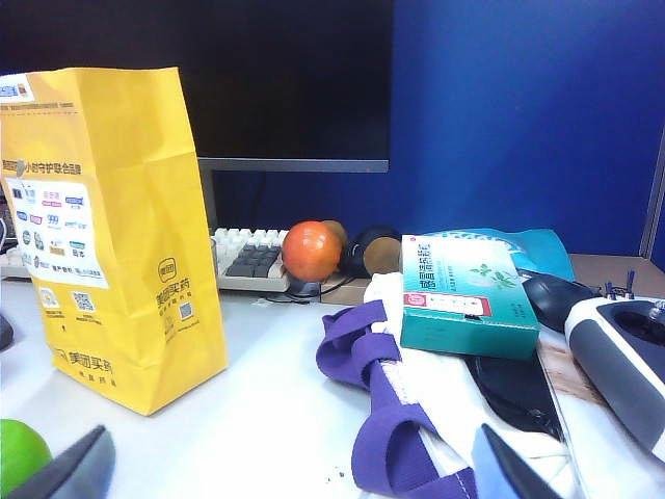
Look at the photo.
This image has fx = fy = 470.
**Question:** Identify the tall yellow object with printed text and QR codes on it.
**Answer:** It is a yellow paper bag with Chinese printing.

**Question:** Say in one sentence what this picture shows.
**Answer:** A cluttered white desk holds a paper bag, a medicine box, a keyboard, round fruit-like objects and a purple strap in front of a monitor and a blue wall.

**Question:** Give the depth of the green apple at (22, 453) relative to the camera. Give it in millimeters. Roughly is fine.
**Answer:** 289

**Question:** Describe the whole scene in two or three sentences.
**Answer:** A white desk stands against a blue partition, with a dark monitor and a keyboard toward the back. A yellow paper bag is on the left, a red-orange round object sits near the keyboard, and a green and white box rests among cloth, a purple strap and black and grey equipment on the right. Part of a bright green round object and the dark tips of a gripper show along the bottom edge.

**Question:** i need the depth for the teal box at (468, 296)
Give it in millimeters. Roughly is fine.
**Answer:** 406

